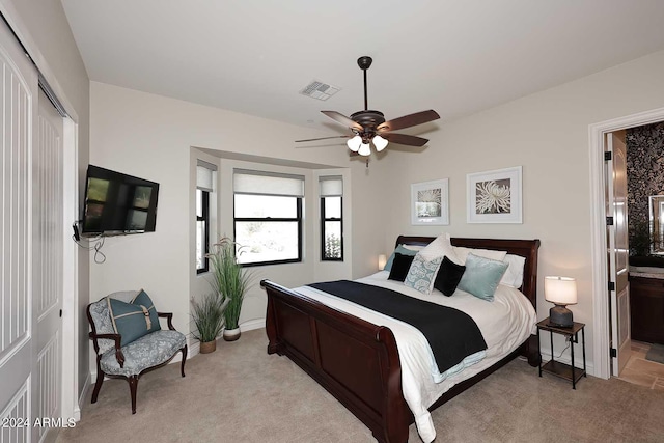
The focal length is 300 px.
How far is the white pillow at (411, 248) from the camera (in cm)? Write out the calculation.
Edge pixels: (400, 244), (424, 247)
Real size ≈ 35.6 cm
Size in the image = √((424 - 400)² + (247 - 244)²) = 24 px
Depth = focal length × real size / size in the image = 300 × 35.6 / 24 = 445.0 cm
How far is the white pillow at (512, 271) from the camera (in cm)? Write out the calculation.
Edge pixels: (516, 255), (511, 287)
Real size ≈ 36.6 cm
Size in the image = √((516 - 511)² + (287 - 255)²) = 32 px
Depth = focal length × real size / size in the image = 300 × 36.6 / 32 = 343.1 cm
